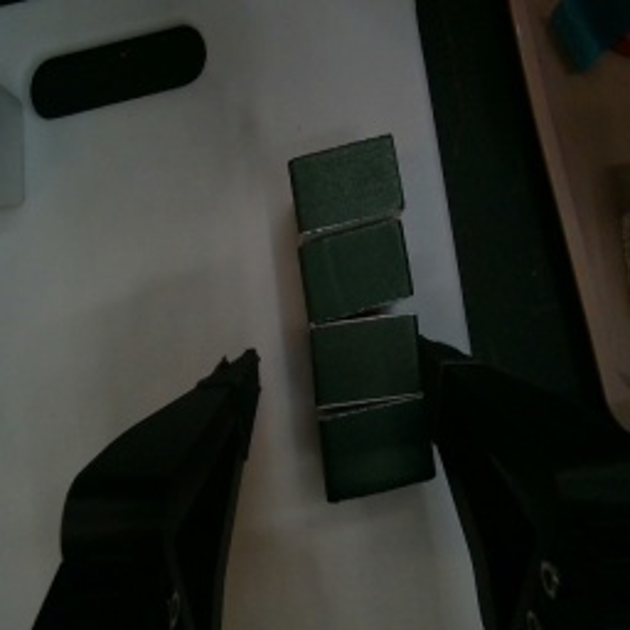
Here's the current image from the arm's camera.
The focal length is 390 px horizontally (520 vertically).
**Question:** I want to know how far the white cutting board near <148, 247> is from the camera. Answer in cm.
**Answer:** 16.8 cm.

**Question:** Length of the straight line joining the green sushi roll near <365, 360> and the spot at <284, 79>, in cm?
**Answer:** 10.7 cm.

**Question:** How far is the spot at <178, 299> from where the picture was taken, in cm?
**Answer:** 16.6 cm.

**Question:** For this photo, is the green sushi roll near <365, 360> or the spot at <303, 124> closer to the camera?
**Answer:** The green sushi roll near <365, 360>.

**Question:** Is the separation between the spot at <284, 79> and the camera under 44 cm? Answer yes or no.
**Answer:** Yes.

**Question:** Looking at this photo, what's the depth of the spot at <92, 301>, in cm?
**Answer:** 16.6 cm.

